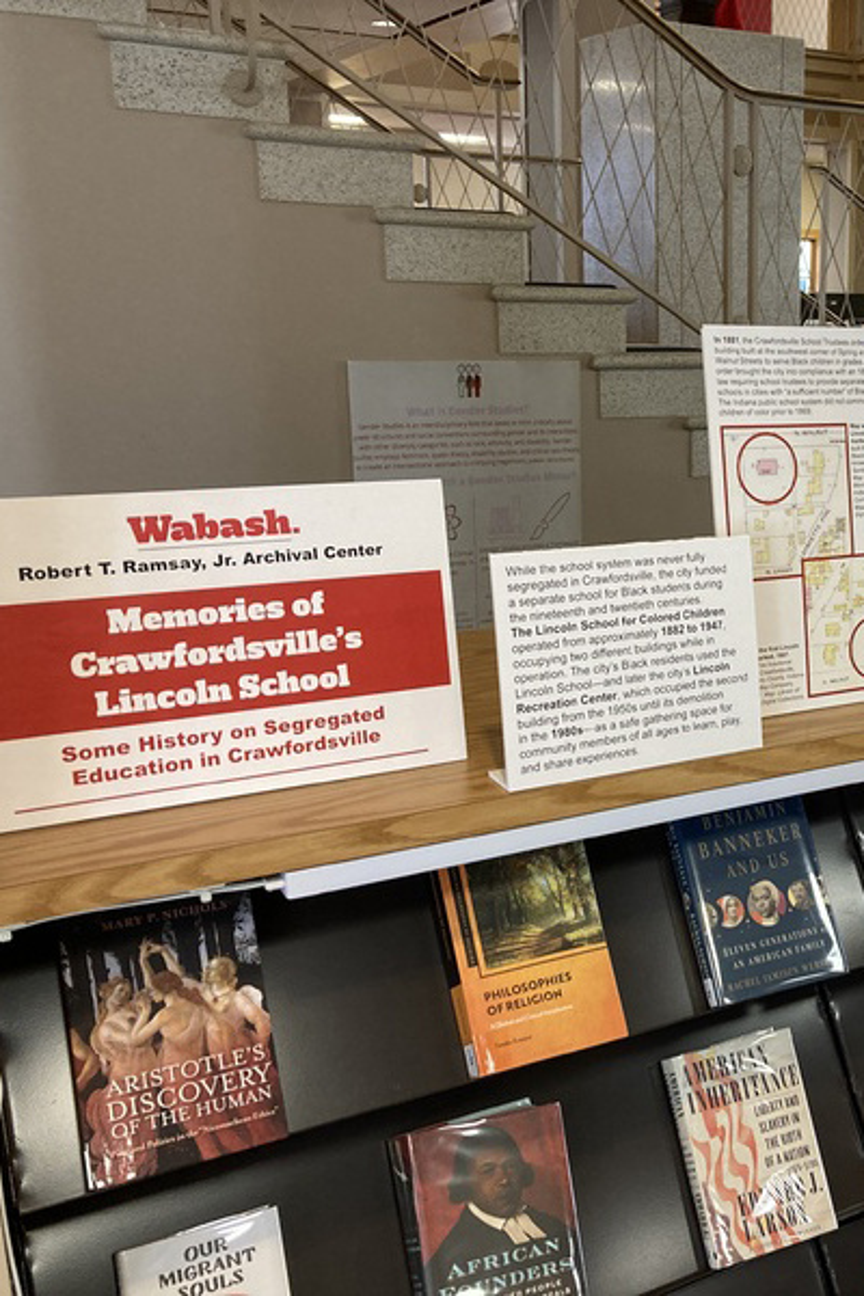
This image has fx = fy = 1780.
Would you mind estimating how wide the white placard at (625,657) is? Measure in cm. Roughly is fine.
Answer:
About 22 centimetres.
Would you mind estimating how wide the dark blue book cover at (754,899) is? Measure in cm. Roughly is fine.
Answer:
About 14 centimetres.
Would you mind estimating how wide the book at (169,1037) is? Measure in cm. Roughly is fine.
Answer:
About 18 centimetres.
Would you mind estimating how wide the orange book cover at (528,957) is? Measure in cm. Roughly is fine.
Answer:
About 15 centimetres.
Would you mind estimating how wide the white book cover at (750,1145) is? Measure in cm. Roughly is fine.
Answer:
About 13 centimetres.
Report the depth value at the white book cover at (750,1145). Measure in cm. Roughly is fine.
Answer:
About 181 centimetres.
